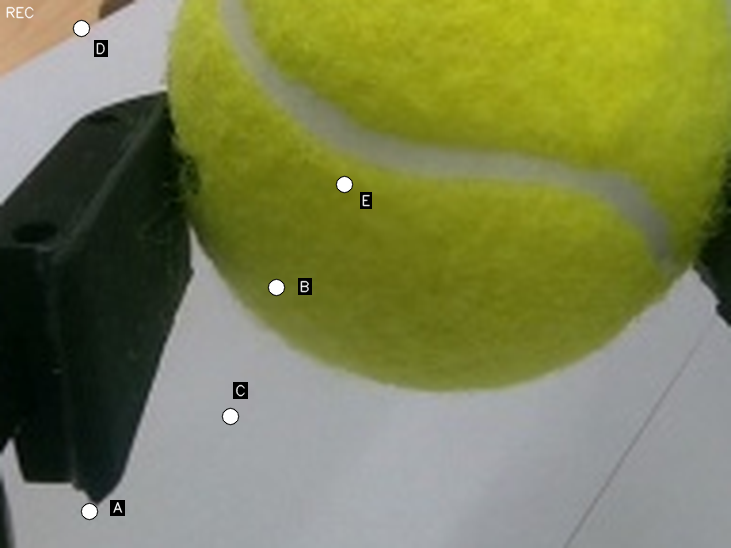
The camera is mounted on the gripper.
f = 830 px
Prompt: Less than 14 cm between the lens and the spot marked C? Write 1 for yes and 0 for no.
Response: 0

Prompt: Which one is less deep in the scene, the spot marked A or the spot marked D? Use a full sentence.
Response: Comparing how far the spot marked A and the spot marked D are from the camera, the nearer is the spot marked A.

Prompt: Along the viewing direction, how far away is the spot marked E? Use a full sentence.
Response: The spot marked E has a depth from the camera of 6.9 cm.

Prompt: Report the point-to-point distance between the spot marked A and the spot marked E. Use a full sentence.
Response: In the real scene, the spot marked A and the spot marked E are separated by 20.8 cm, point to point.

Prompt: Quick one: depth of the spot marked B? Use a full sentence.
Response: The z-distance from the camera to the spot marked B is 7.9 cm.

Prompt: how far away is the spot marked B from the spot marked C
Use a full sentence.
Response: The real-world distance between the spot marked C and the spot marked B is approximately 19.3 cm.

